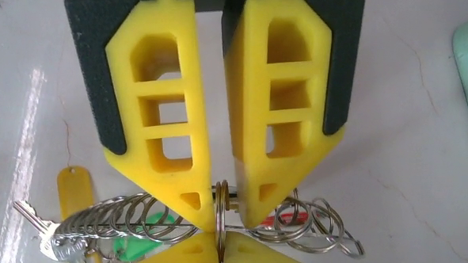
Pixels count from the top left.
If someone looks at a mirrored copy of this photo, which side, left or right, should they search for the yellow tag @ column 73, row 179?

right

Where should a robot be, right or left of the green tag @ column 127, row 248, to pull it away from the side edge of the picture it's nearest?

right

Measured horizontally, which side edge of the photo is a shorter distance from the green tag @ column 127, row 248: left or right?

left

